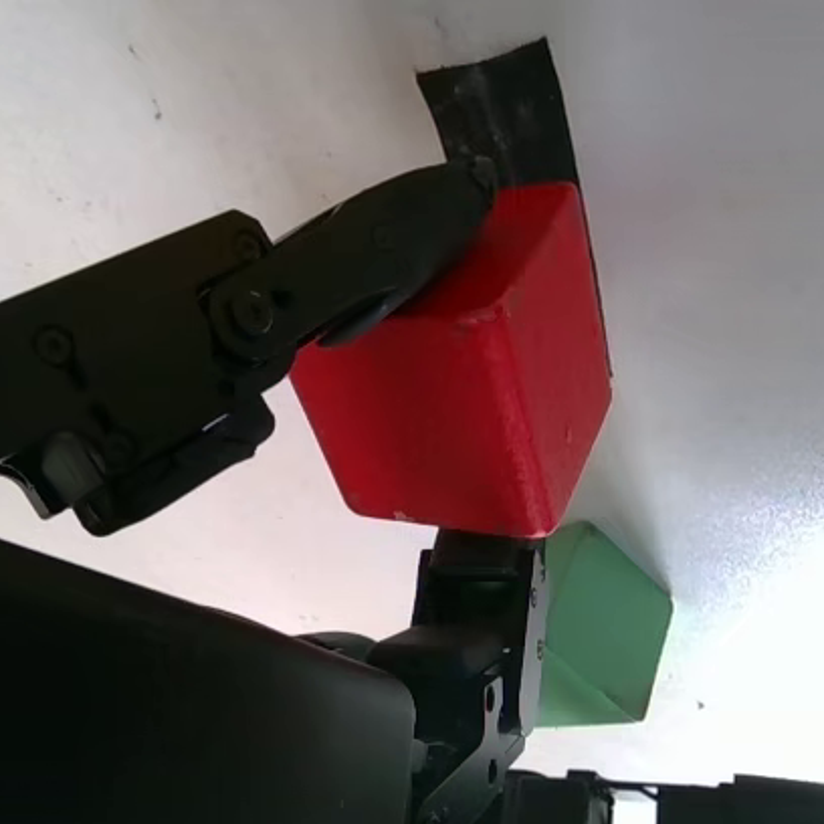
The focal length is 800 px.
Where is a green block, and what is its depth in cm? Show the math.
Location: (604, 625)
Edges: (603, 724), (610, 540)
Size in pixels = √((610 - 603)² + (724 - 540)²) = 184 px
Actual size ≈ 5.8 cm
Depth = focal length · actual size / size in pixels = 800 · 5.8 / 184 = 25.2 cm
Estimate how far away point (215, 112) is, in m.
0.20
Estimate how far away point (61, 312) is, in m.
0.08
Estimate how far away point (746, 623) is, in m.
0.26
